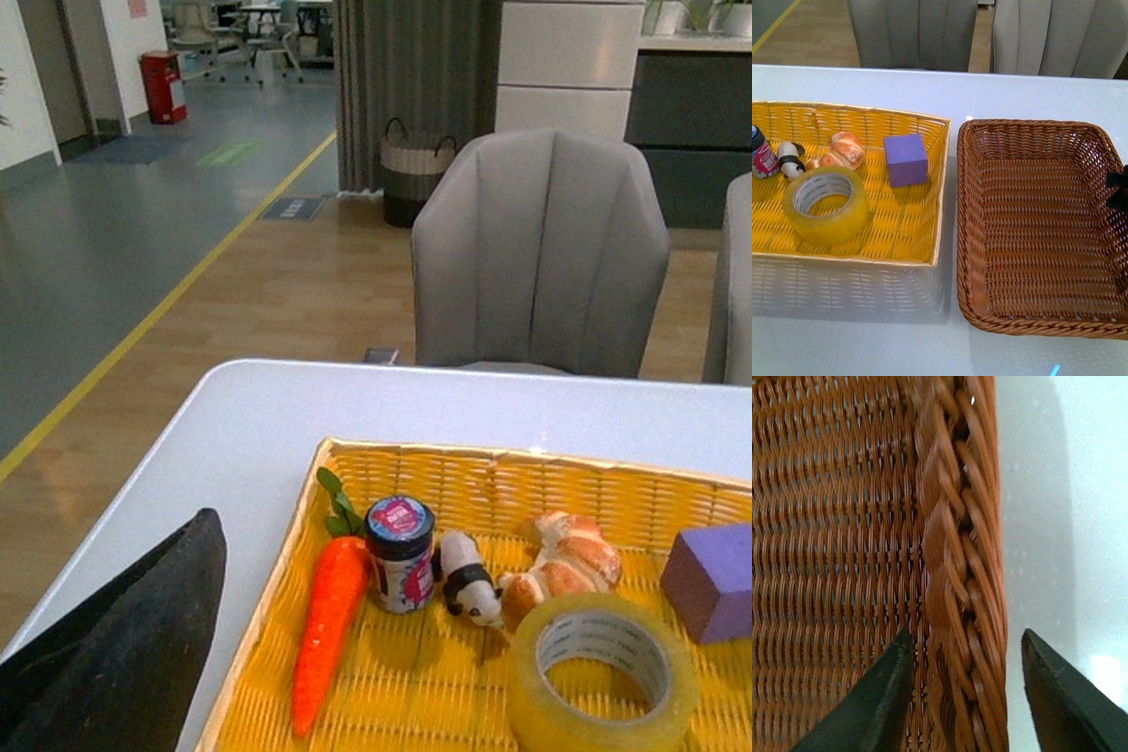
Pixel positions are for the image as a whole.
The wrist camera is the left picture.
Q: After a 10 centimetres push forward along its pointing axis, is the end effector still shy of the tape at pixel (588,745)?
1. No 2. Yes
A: 2
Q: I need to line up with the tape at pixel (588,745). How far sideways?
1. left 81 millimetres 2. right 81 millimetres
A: 2
